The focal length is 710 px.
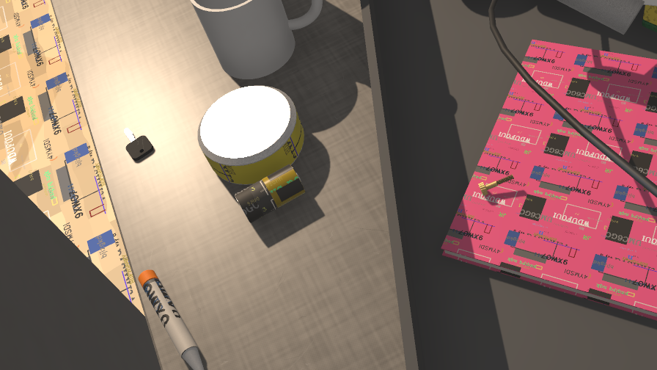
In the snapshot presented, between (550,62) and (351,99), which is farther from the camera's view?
(351,99)

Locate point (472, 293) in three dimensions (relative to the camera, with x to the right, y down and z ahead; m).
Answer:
(0.099, 0.074, 0.486)

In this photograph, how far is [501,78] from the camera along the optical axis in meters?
0.591

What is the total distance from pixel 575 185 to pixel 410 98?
161mm

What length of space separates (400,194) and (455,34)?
175 millimetres

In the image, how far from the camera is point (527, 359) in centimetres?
45.2

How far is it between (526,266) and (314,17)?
30.8 centimetres

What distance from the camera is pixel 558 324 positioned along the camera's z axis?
1.511 feet

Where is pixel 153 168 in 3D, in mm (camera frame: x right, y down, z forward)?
(-153, -14, 621)

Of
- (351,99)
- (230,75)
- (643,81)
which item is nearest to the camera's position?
(643,81)

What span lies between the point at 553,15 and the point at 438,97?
0.428 ft

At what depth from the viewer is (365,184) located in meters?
0.562

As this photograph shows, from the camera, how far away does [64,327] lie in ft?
3.045

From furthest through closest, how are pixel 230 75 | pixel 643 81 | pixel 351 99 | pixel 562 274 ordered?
pixel 230 75
pixel 351 99
pixel 643 81
pixel 562 274

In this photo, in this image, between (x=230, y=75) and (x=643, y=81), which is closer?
(x=643, y=81)

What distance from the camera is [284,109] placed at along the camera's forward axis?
22.83 inches

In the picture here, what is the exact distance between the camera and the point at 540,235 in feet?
1.603

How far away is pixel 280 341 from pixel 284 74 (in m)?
0.262

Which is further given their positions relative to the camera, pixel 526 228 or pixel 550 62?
pixel 550 62

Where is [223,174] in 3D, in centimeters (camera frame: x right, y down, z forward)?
(-8.6, -0.9, 58.1)

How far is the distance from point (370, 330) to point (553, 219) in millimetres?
149

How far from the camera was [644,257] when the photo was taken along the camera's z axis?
1.520ft

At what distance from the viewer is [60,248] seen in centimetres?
106.7
